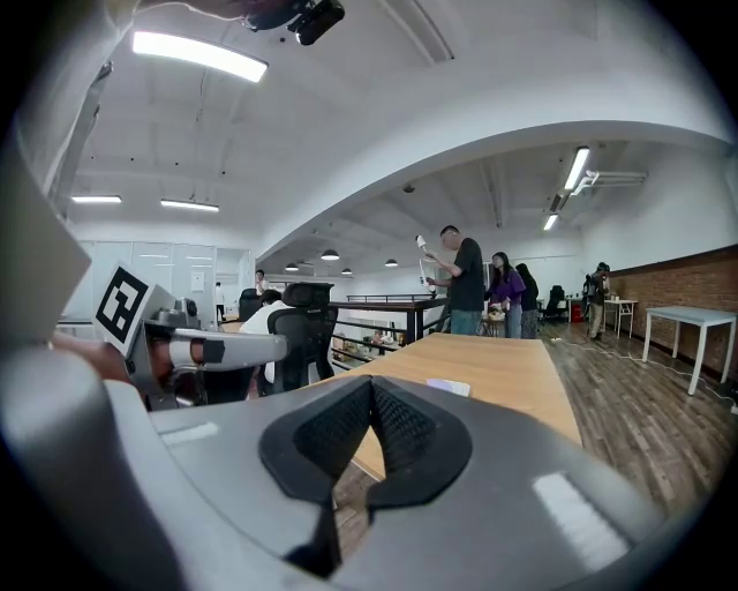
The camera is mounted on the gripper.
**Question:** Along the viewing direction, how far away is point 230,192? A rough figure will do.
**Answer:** 330 centimetres

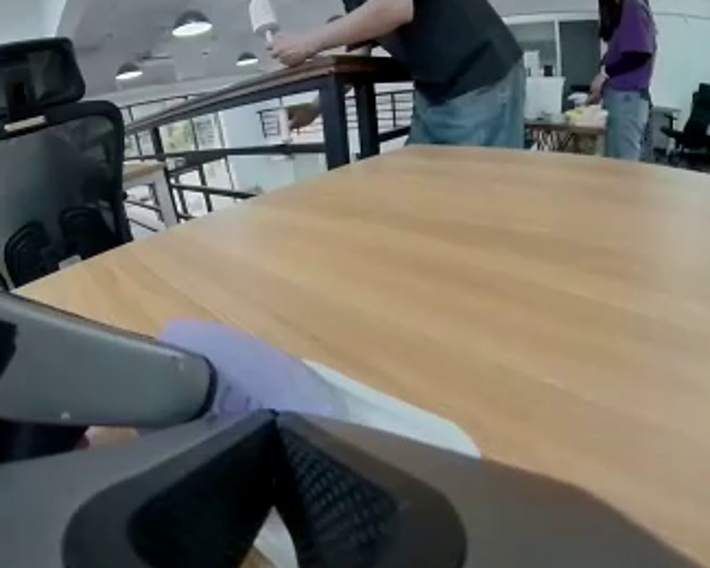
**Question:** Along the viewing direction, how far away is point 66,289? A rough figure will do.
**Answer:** 28 centimetres

